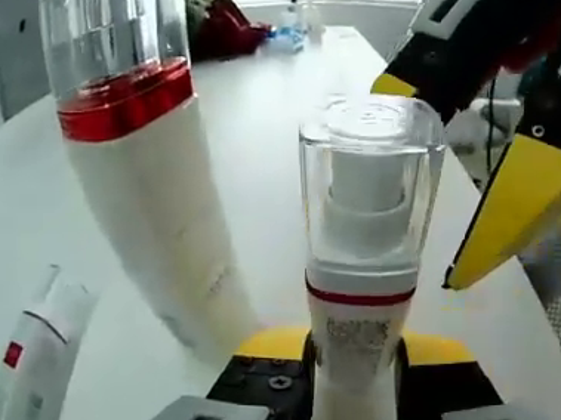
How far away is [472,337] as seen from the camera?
0.426ft

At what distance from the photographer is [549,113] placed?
0.057m

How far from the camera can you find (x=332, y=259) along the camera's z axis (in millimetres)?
68

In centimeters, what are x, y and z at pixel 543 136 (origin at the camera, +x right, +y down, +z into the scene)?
(6.7, -1.9, 5.8)

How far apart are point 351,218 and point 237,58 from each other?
80.4cm

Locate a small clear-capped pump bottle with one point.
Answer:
(363,224)

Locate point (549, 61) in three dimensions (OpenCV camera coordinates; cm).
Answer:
(7.9, -4.6, 6.0)

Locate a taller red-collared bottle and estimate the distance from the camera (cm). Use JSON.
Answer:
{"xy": [147, 156], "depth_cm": 7.5}

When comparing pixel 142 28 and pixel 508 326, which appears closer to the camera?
pixel 142 28

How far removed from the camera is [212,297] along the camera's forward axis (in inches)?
4.60

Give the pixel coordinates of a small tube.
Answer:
(28, 358)

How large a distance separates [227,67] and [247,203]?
54.6cm

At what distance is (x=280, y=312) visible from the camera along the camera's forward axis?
0.535ft

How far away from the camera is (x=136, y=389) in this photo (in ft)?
0.425

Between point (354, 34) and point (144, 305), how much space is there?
1.244m

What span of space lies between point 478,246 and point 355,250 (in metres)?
0.034

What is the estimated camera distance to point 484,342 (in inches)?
4.96

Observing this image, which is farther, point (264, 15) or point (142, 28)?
point (264, 15)

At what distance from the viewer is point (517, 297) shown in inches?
5.54

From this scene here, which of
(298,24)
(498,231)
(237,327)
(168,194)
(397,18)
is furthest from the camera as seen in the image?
(397,18)
